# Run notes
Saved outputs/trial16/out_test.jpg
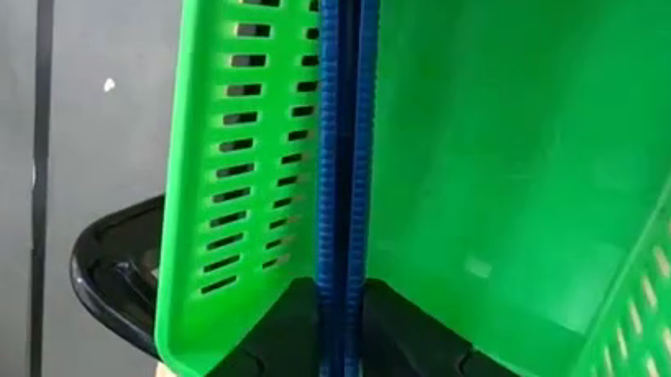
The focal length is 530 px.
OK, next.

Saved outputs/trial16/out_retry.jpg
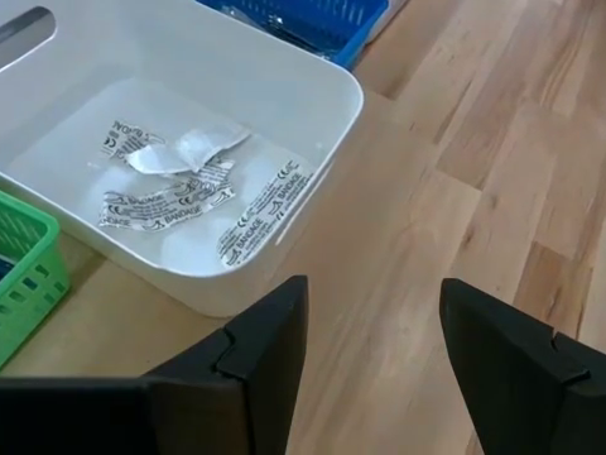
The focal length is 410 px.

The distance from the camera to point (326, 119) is 24.3 centimeters.
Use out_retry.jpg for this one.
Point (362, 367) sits 22.1 centimeters from the camera.
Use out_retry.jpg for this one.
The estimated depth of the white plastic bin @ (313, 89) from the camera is 23.3 centimeters.
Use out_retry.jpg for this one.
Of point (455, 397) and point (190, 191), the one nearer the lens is point (455, 397).
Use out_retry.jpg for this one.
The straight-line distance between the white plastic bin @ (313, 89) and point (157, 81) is 13.4 centimeters.
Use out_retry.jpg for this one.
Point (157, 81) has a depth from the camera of 30.4 centimeters.
